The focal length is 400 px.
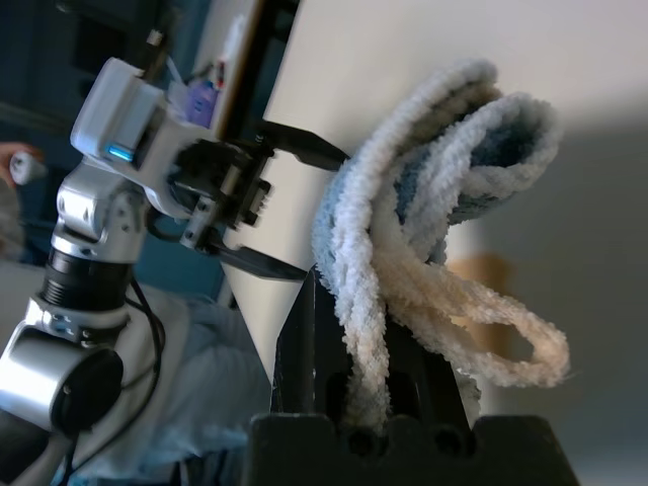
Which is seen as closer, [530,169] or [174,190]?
[530,169]

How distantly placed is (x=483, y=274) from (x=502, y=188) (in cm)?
12.3

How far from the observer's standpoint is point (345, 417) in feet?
0.257

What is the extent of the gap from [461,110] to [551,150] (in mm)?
25

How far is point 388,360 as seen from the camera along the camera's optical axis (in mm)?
82

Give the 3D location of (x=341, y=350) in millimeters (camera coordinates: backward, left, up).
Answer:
(-82, -5, -22)

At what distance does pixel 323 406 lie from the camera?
2.86 inches

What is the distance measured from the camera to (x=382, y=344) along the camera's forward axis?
8.2cm

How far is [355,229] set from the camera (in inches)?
3.47

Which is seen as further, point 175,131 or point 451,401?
point 175,131

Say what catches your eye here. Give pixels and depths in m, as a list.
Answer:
- folded rag [405, 253]: 0.092 m

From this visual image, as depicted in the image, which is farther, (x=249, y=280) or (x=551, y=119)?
(x=249, y=280)

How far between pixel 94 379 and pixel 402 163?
30.1cm

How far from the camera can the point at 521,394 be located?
0.590 feet

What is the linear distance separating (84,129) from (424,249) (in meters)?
0.211

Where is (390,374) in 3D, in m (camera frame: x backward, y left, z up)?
(-0.084, -0.015, -0.028)

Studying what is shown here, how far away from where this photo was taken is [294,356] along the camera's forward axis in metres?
0.089

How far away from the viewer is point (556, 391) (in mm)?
167
